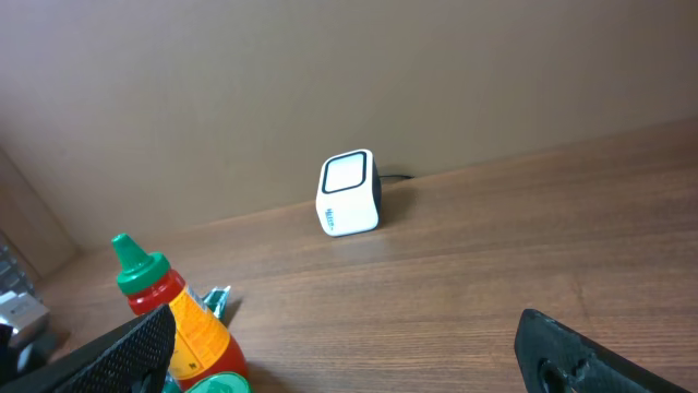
> To tow the green lid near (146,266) closer to the centre of the photo, which side of it should the rope be tied to, right or left?
right
> Suppose the gripper grabbed at its current spot and missed the bottle near (207,355); from the camera's view, was the bottle near (207,355) to the left or right of the miss?
left
> If the image is covered over from the top downward, is the green lid hidden before the bottle near (207,355)?
yes
> If the gripper needs to retreat from the bottle near (207,355), does it go right or left from the camera's viewpoint?
right
